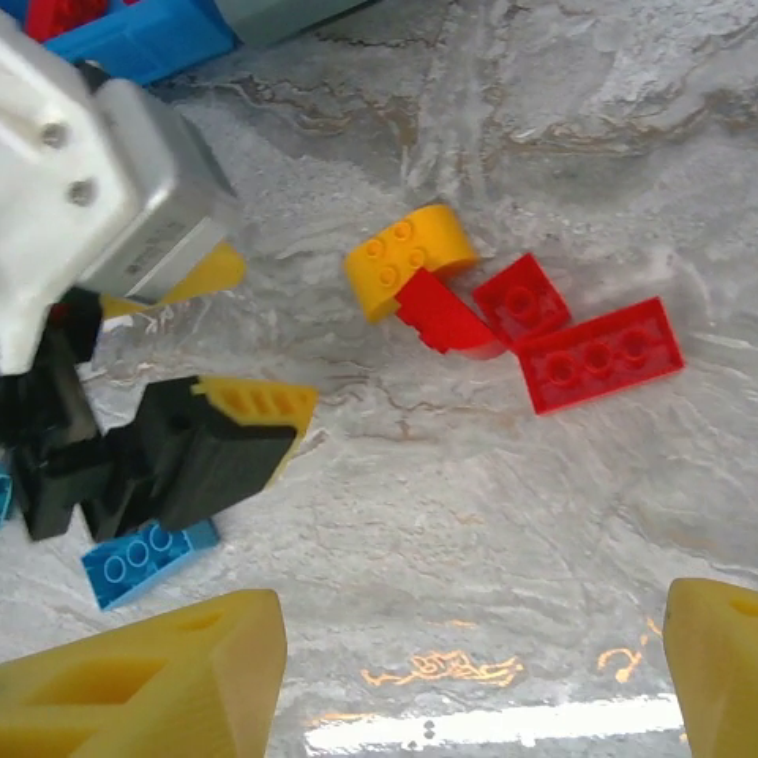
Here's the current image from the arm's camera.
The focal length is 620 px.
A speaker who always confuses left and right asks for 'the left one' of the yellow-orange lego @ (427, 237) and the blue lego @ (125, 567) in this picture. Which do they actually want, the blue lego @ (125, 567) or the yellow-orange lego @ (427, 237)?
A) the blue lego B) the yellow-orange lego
B
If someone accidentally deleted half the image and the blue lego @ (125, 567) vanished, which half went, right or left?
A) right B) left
B
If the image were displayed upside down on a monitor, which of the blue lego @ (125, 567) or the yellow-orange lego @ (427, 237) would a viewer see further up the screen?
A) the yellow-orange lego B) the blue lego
B
